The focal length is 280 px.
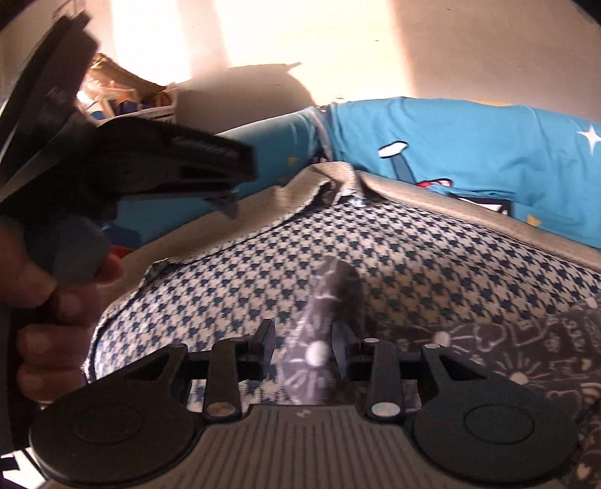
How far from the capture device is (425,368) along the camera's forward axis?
7.5 centimetres

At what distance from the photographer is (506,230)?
29.2cm

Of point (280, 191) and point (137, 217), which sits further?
point (280, 191)

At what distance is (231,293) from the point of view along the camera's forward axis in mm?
316

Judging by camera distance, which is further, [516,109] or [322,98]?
[322,98]

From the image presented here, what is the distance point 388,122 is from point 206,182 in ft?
1.34

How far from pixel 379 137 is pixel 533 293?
0.36 metres

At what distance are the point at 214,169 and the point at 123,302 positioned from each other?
0.32 metres

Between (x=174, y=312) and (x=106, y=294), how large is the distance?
0.13 meters

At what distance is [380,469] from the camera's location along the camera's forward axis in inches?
1.50

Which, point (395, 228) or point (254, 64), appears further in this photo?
point (254, 64)

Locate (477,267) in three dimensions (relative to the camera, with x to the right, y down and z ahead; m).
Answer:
(0.187, 0.008, 0.260)

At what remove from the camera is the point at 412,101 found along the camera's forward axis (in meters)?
0.40

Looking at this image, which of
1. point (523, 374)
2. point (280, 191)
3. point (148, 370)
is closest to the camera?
point (148, 370)

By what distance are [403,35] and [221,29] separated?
19.31 inches

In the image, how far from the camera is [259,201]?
0.47 meters

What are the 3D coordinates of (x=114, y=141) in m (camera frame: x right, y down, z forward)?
(-0.071, -0.044, 0.080)

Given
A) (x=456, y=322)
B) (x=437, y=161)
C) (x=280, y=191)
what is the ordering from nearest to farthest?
(x=456, y=322), (x=437, y=161), (x=280, y=191)

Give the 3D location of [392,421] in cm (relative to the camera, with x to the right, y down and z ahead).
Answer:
(1.9, 3.5, 5.2)

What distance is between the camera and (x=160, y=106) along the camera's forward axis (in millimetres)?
555

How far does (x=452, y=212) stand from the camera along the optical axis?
1.133ft

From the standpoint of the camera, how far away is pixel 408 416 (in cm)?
5.3

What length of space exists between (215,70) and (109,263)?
28.41 inches
